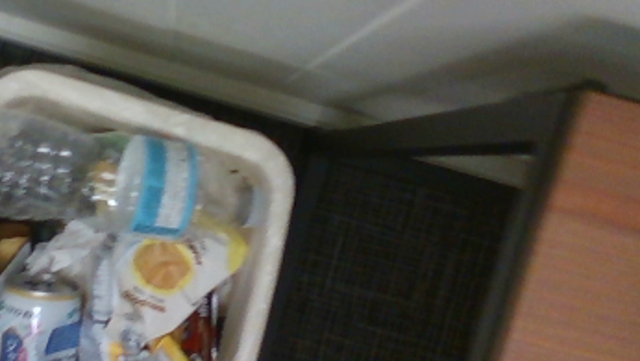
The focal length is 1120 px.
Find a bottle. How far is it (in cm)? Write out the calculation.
Pixel: (34, 167)
Endpoints: (105, 227), (119, 134)
Size in pixels = sqrt((119 - 105)^2 + (227 - 134)^2) = 94 px
Actual size ≈ 6.4 cm
Depth = focal length * actual size / size in pixels = 1120 * 6.4 / 94 = 76.3 cm
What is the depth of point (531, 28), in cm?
42.7
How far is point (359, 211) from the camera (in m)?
1.098
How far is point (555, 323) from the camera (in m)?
0.359
